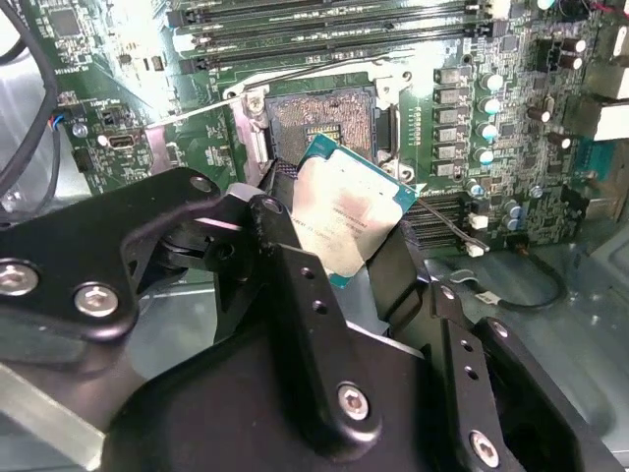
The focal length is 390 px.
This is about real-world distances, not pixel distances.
(1) How far apart, point to point, are pixel (236, 123) and pixel (560, 249)? No need to be exact. Answer in a sentence.
Solution: The vector from pixel (236, 123) to pixel (560, 249) has a length of 22 cm.
(2) Is pixel (560, 249) more than 40 cm from where the picture was taken? True or false?
Solution: False.
(3) Distance, pixel (277, 88) to pixel (409, 30)? No need to be exact. Answer in a sentence.
Solution: The real-world distance between pixel (277, 88) and pixel (409, 30) is approximately 7 cm.
